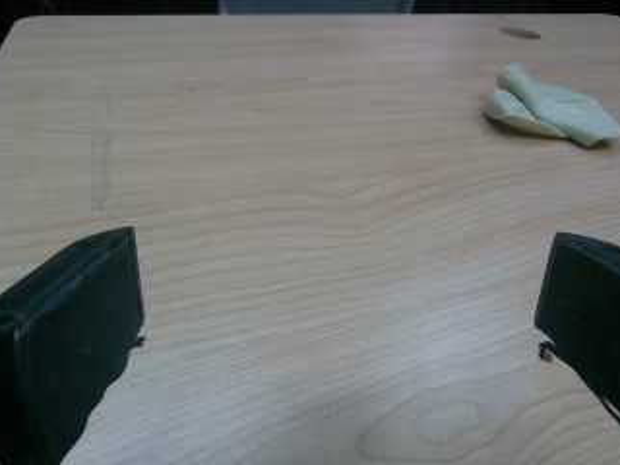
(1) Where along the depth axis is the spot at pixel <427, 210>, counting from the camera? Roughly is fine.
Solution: 222 millimeters
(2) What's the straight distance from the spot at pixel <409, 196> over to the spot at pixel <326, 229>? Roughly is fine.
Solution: 56 millimeters
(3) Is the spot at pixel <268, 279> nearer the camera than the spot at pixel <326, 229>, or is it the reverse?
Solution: the spot at pixel <268, 279>
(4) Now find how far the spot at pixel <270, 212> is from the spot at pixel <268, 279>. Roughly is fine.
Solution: 46 millimeters
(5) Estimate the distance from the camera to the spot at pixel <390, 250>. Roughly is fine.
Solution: 196 millimeters
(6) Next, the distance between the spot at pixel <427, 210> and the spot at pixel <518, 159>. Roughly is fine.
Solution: 94 millimeters
